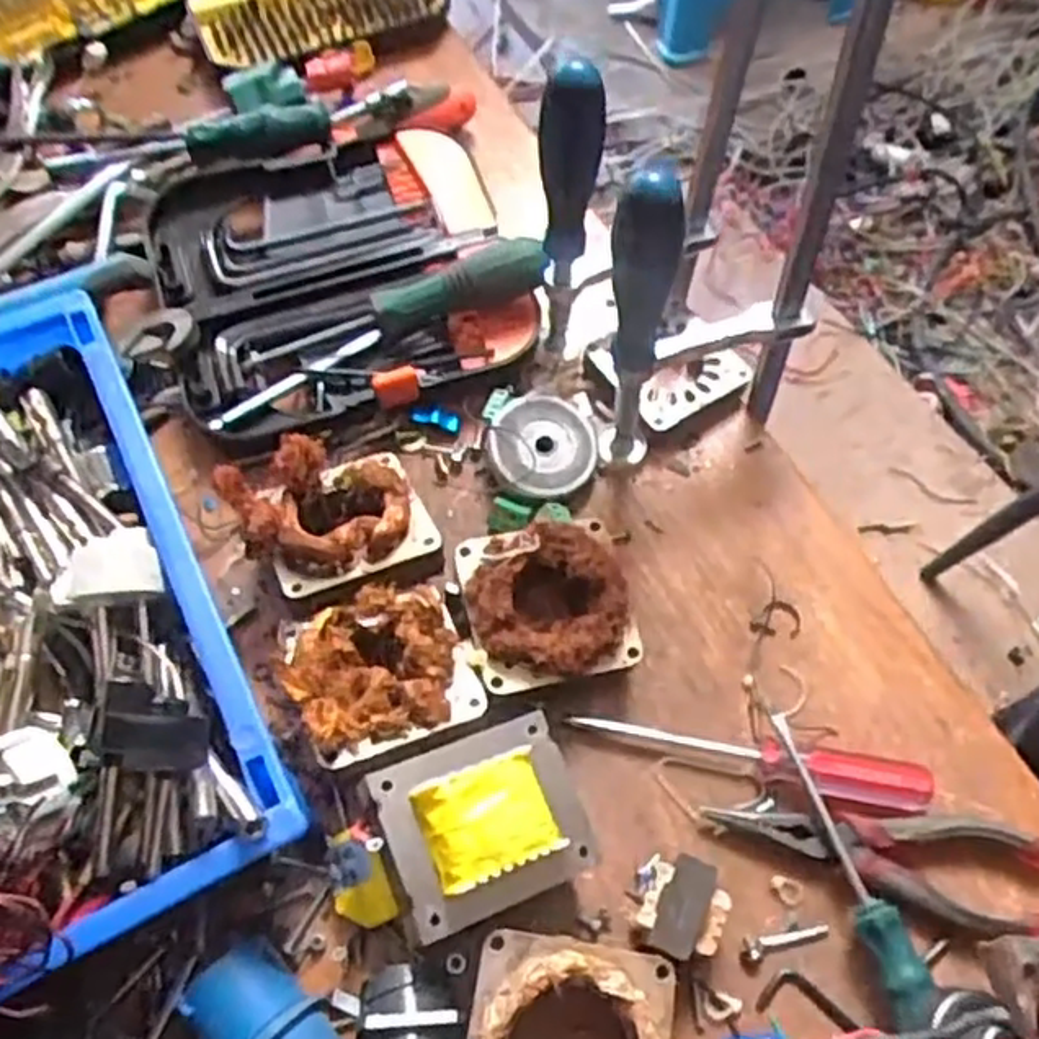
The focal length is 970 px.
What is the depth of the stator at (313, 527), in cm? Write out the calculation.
Edges: (245, 544), (405, 472)
Real span across the line of sight ~ 9.2 cm
Apparent span = sqrt((405 - 245)**2 + (544 - 472)**2) = 175 px
Distance = focal length * real span / apparent span = 970 * 9.2 / 175 = 51.0 cm
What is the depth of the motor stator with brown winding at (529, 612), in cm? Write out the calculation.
Edges: (533, 520), (571, 678)
Real span across the line of sight ~ 8.3 cm
Apparent span = sqrt((571 - 533)**2 + (678 - 520)**2) = 163 px
Distance = focal length * real span / apparent span = 970 * 8.3 / 163 = 49.4 cm
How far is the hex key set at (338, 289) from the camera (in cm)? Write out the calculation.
Edges: (189, 322), (544, 243)
Real span across the line of sight ~ 22.9 cm
Apparent span = sqrt((544 - 189)**2 + (322 - 243)**2) = 364 px
Distance = focal length * real span / apparent span = 970 * 22.9 / 364 = 61.0 cm
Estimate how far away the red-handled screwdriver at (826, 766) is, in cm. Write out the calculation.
Edges: (567, 724), (933, 794)
Real span across the line of sight ~ 18.2 cm
Apparent span = sqrt((933 - 567)**2 + (794 - 724)**2) = 373 px
Distance = focal length * real span / apparent span = 970 * 18.2 / 373 = 47.3 cm
